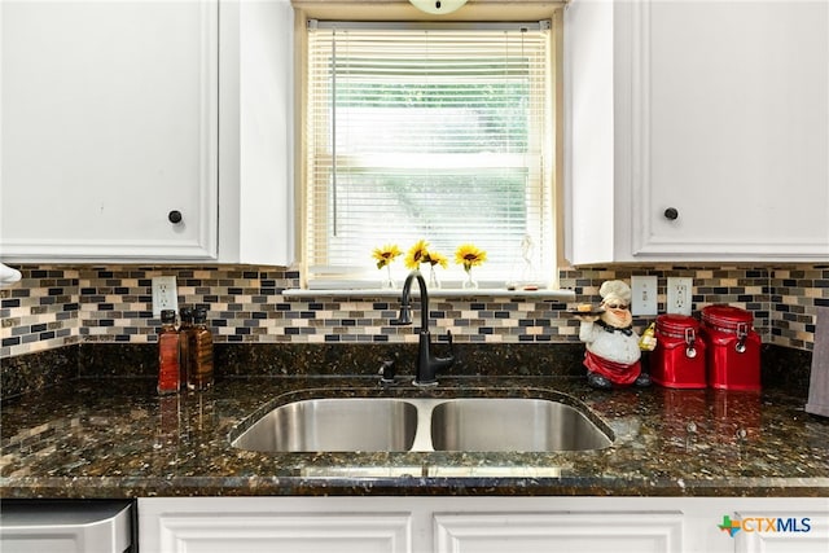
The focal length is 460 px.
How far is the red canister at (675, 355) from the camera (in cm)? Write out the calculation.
Endpoints: (679, 314), (679, 389)
True size ≈ 22.8 cm
Size in the image = 389 − 314 = 75 px
Distance = focal length × true size ÷ size in the image = 460 × 22.8 ÷ 75 = 139.8 cm
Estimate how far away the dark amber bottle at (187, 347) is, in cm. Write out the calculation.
Endpoints: (186, 306), (187, 388)
True size ≈ 24.8 cm
Size in the image = √((187 − 186)² + (388 − 306)²) = 82 px
Distance = focal length × true size ÷ size in the image = 460 × 24.8 ÷ 82 = 139.1 cm
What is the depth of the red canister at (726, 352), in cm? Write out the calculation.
Endpoints: (726, 304), (739, 390)
True size ≈ 26.1 cm
Size in the image = √((739 − 726)² + (390 − 304)²) = 87 px
Distance = focal length × true size ÷ size in the image = 460 × 26.1 ÷ 87 = 138.0 cm
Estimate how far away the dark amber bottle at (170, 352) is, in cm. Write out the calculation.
Endpoints: (170, 309), (168, 394)
True size ≈ 24.8 cm
Size in the image = √((170 − 168)² + (394 − 309)²) = 85 px
Distance = focal length × true size ÷ size in the image = 460 × 24.8 ÷ 85 = 134.2 cm
